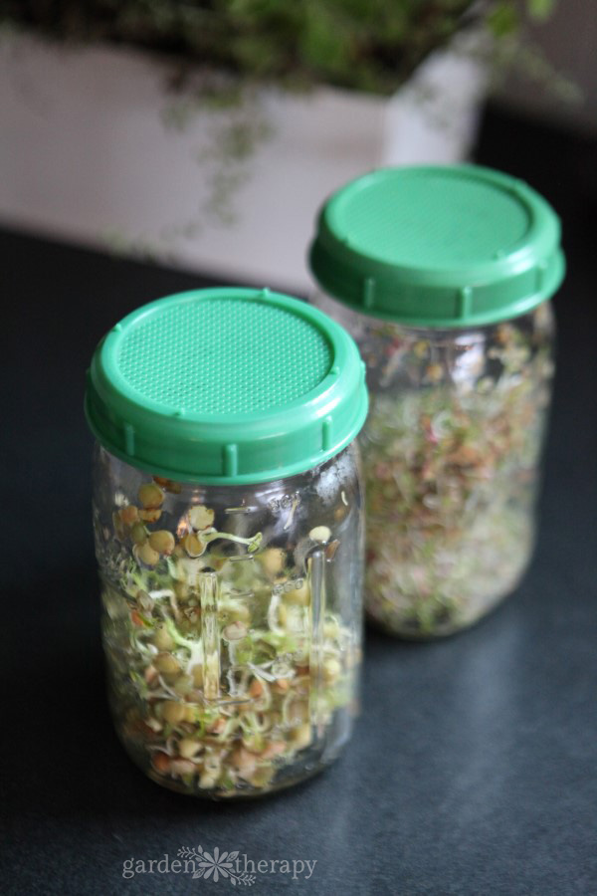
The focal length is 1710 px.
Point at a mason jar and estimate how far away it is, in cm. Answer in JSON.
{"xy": [229, 536], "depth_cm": 61.1}
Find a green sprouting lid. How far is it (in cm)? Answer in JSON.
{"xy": [225, 387], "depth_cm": 59.4}
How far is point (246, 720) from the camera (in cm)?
63.1
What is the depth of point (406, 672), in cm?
70.7
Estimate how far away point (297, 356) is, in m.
0.611
